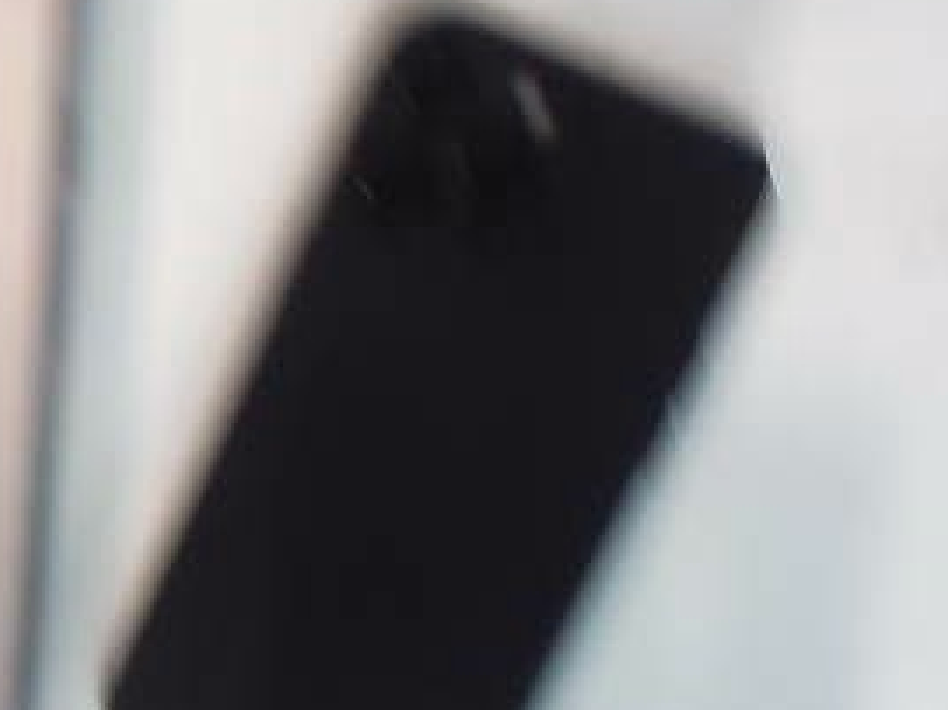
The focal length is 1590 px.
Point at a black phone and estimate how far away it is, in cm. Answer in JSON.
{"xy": [474, 358], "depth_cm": 29.6}
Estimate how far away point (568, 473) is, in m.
0.297
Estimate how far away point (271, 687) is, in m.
0.311
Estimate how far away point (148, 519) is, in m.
0.328
